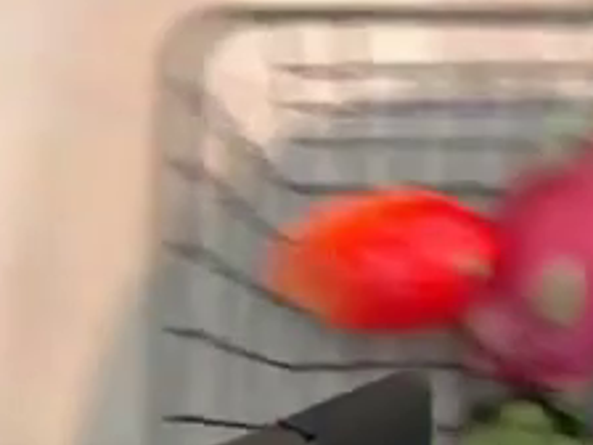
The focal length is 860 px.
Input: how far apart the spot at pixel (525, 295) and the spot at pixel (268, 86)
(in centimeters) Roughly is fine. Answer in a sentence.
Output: From the spot at pixel (525, 295) to the spot at pixel (268, 86) it is 19 centimeters.
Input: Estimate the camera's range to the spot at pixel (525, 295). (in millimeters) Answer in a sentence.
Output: Looking through the camera, the spot at pixel (525, 295) is about 307 millimeters away.
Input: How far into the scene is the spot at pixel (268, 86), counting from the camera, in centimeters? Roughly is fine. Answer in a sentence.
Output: Looking through the camera, the spot at pixel (268, 86) is about 44 centimeters away.
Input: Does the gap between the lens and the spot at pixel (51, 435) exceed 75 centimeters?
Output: no
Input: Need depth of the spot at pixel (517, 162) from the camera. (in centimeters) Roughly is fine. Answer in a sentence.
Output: The distance between the lens and the spot at pixel (517, 162) is 42 centimeters.
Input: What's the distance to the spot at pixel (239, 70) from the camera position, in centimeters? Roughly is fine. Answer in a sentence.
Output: In camera coordinates, the spot at pixel (239, 70) has a depth of 45 centimeters.
